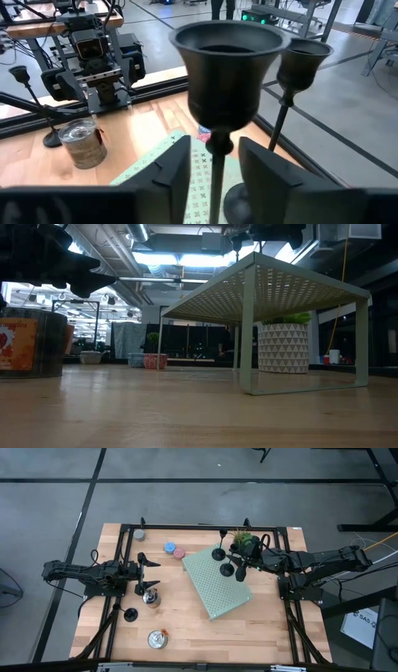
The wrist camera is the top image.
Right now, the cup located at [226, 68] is 5.1 cm from the gripper tips.
